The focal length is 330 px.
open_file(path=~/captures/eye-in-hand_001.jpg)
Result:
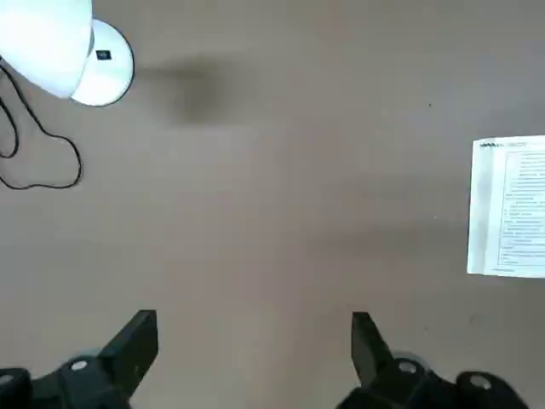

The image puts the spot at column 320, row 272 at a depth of 61 cm.
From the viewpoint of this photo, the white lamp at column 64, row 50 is 30 cm away.
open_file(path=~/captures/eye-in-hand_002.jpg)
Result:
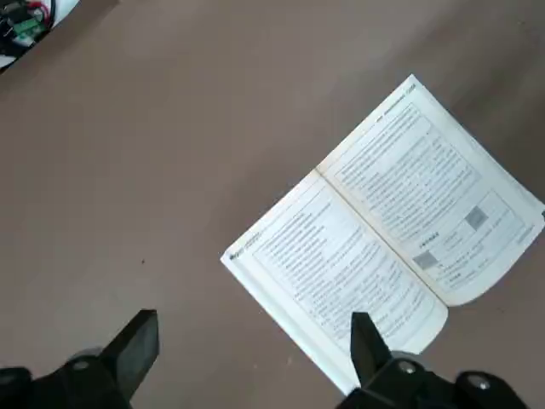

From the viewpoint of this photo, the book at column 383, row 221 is 40 cm away.
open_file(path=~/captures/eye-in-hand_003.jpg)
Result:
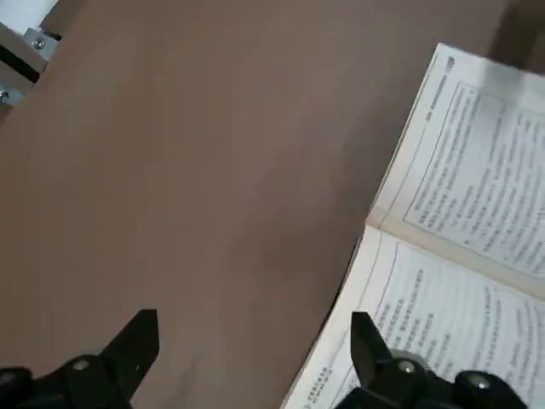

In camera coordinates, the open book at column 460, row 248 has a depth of 23 cm.
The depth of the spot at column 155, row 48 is 30 cm.
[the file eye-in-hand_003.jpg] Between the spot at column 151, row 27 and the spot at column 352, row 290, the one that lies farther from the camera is the spot at column 151, row 27.
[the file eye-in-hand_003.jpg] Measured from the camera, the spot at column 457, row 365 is 20 cm away.
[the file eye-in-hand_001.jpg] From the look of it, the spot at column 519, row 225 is 57 cm from the camera.
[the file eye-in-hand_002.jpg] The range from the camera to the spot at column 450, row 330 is 42 cm.
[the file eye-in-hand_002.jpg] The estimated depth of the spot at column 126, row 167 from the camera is 42 cm.
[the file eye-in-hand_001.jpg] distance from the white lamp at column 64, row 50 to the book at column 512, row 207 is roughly 66 cm
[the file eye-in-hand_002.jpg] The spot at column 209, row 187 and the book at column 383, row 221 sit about 22 cm from each other.
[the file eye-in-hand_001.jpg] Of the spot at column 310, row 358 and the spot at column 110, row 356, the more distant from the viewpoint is the spot at column 310, row 358.
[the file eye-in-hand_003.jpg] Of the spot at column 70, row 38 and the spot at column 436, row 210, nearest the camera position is the spot at column 436, row 210.
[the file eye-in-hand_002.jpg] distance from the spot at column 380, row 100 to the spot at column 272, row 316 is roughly 31 cm
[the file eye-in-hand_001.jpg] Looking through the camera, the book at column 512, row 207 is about 56 cm away.
